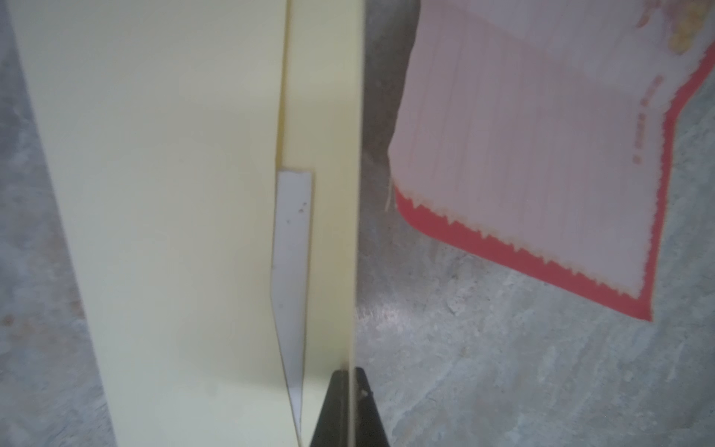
(1) Work out how far the pink red-bordered sheet at (542,155) is from the camera's viewpoint. Give it in millimeters. Roughly is fine.
Solution: 108 millimetres
(2) In the actual world, the spot at (94,41) is how far from the pink red-bordered sheet at (542,155)? Give it in millimeters. Roughly is fine.
Solution: 173 millimetres
(3) Give me the depth of the spot at (469,382). Give it in millimeters. Roughly is fine.
Solution: 135 millimetres
(4) Estimate the real-world distance between the spot at (142,371) and the spot at (71,203). Give it in millimeters. Roughly is fine.
Solution: 71 millimetres
(5) What depth does the camera see the spot at (407,316) at? Give it in millimeters. Roughly is fine.
Solution: 122 millimetres
(6) What is the depth value of the spot at (94,41)? Give it in millimeters. Roughly is fine.
Solution: 83 millimetres
(7) Compute the depth of the spot at (142,371) in camera coordinates. Give it in millimeters. Roughly is fine.
Solution: 111 millimetres
